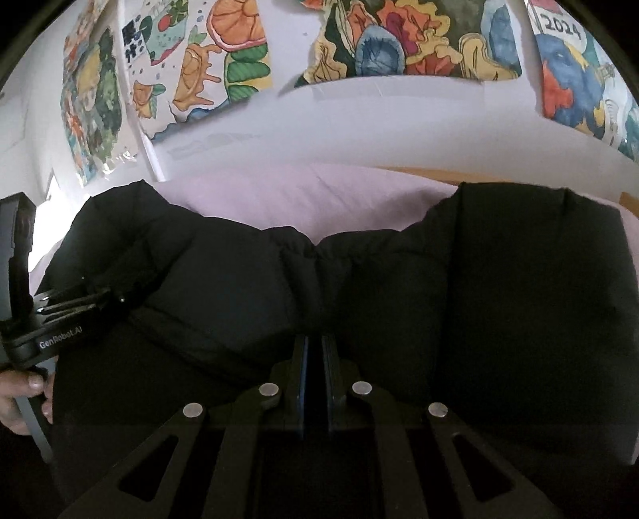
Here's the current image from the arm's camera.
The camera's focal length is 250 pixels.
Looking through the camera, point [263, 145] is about 0.261 meters away.
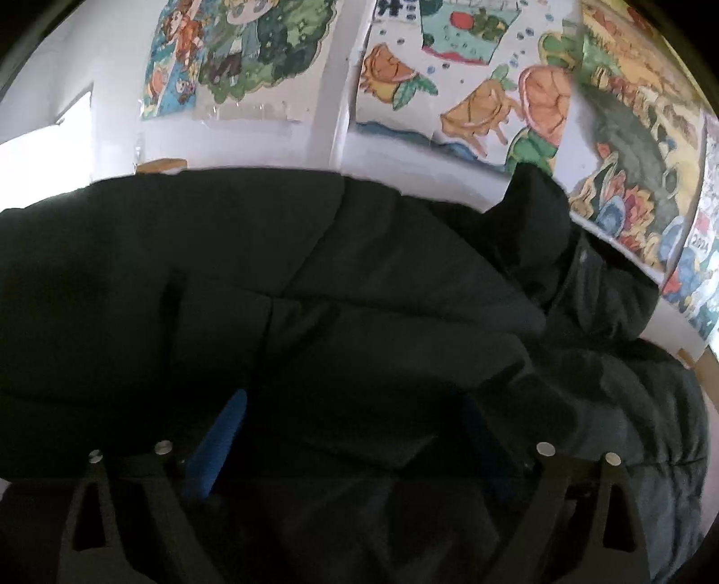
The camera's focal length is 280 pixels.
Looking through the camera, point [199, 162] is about 0.392 meters away.
